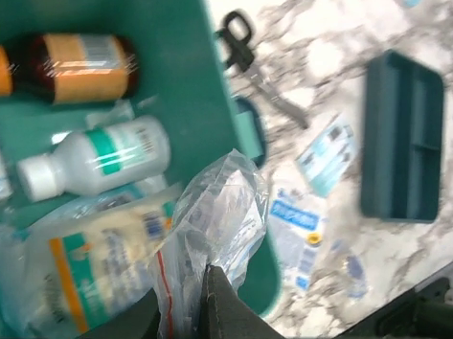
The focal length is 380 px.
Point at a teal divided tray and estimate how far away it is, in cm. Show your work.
Pixel: (404, 136)
Edges: (398, 221), (406, 56)
Apparent size = √((406 - 398)² + (221 - 56)²) = 165 px
Actual size ≈ 21.7 cm
Distance from the camera = focal length × actual size / apparent size = 380 × 21.7 / 165 = 50.0 cm
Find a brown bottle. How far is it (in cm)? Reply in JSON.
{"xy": [65, 70], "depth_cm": 23.5}
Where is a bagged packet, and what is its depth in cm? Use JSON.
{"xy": [94, 270], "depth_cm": 24.7}
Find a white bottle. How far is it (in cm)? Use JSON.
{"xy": [103, 155], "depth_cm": 25.0}
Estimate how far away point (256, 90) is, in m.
0.379
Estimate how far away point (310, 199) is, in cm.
41.1
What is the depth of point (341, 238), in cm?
46.4
